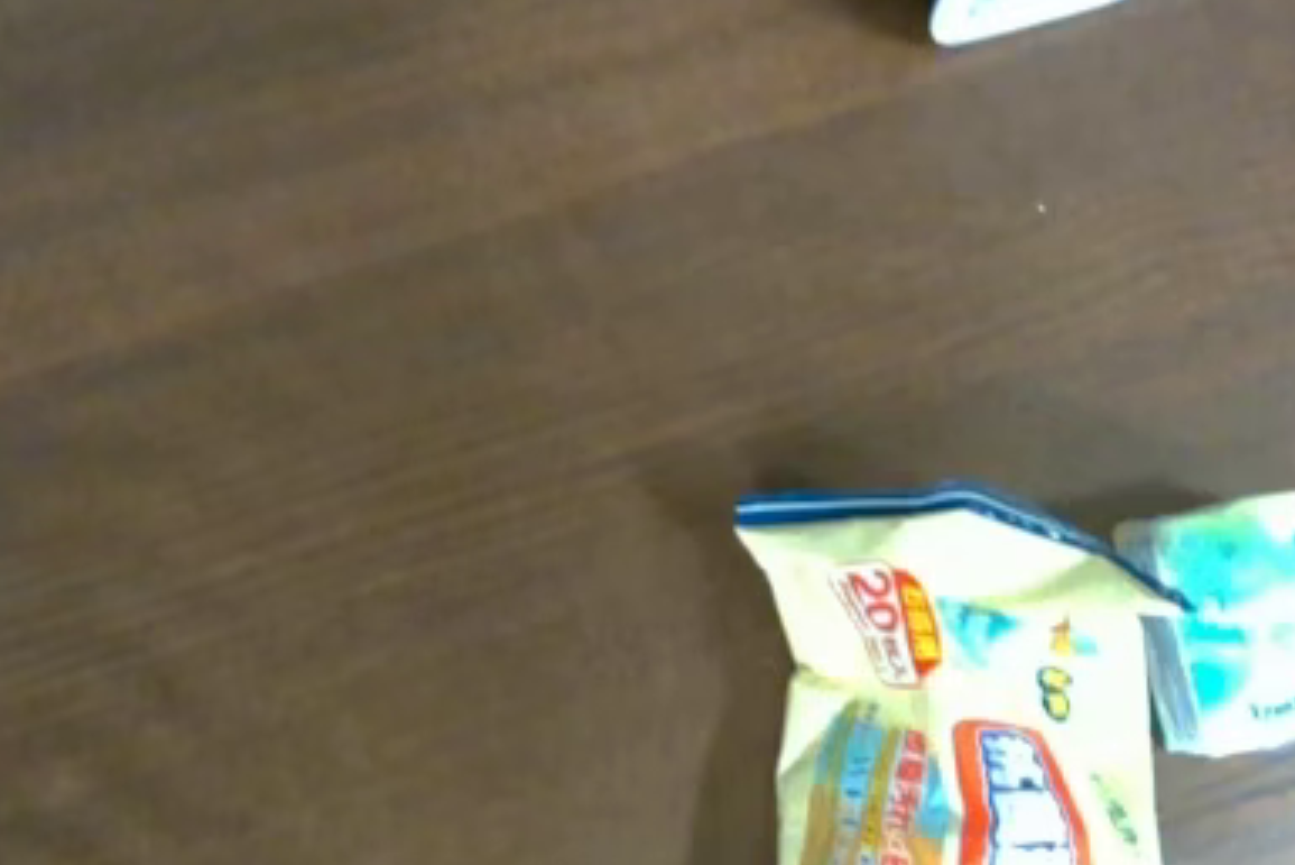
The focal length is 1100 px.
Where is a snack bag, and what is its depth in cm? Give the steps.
Position in the image: (970, 839)
Edge pixels: (783, 841), (1156, 831)
Size in the image = sqrt((1156 - 783)**2 + (841 - 831)**2) = 373 px
Actual size ~ 10.8 cm
Distance = focal length * actual size / size in the image = 1100 * 10.8 / 373 = 31.8 cm
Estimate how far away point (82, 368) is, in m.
0.347
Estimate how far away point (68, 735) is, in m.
0.336
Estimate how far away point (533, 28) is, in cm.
36.9
